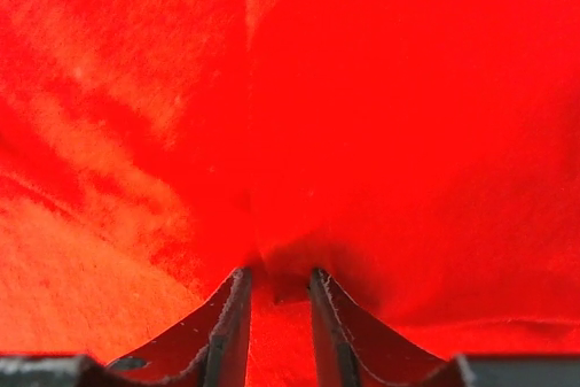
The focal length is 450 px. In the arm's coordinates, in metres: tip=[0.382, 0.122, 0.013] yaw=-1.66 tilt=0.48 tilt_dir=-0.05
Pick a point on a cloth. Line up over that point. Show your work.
Cloth: at (410, 118)
Going straight down, the gripper lands at: (279, 275)
Error right in the picture ≈ 0.038 m
Error up in the picture ≈ 0.053 m
Picture right, in the arm's axes = (cos(yaw), sin(yaw)) = (cos(-1.66), sin(-1.66)) = (-0.089, -0.996)
Picture up, in the arm's axes = (-sin(yaw), cos(yaw)) = (0.996, -0.089)
Move = error right × picture right + error up × picture up = 0.038 × (-0.089, -0.996) + 0.053 × (0.996, -0.089) = (0.049, -0.043) m
Goal = tip + move = (0.382, 0.122) + (0.049, -0.043) = (0.431, 0.079) m
Distance to move = √(0.049² + (-0.043)²) = 0.065 m
Lined up before the move (within 0.02 m)? 0.065 ≥ 0.02, so no
